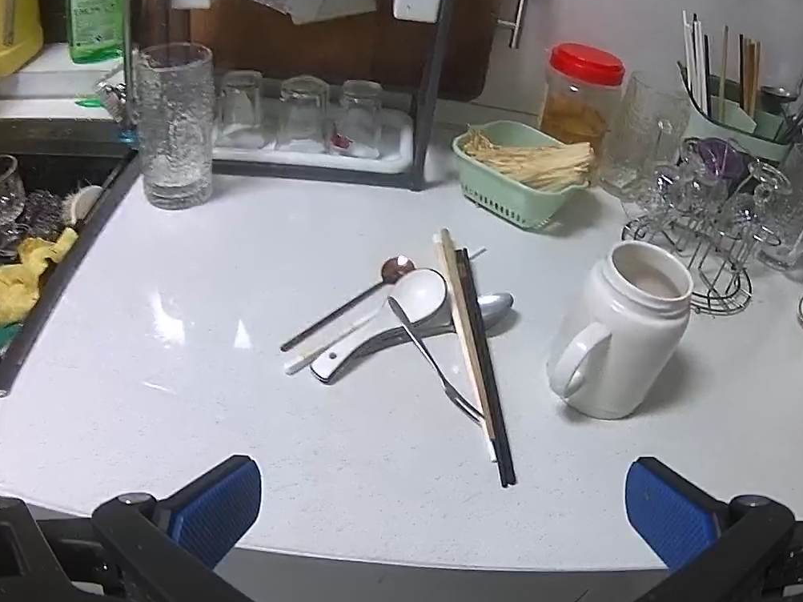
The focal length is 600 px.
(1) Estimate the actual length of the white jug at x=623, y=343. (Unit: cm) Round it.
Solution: 15
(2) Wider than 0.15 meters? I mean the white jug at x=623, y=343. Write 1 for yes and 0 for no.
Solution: 0
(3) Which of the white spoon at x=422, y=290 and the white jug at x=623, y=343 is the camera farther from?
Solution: white spoon
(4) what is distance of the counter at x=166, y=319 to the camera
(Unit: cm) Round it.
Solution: 46
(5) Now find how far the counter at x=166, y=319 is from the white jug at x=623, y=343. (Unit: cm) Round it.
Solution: 36
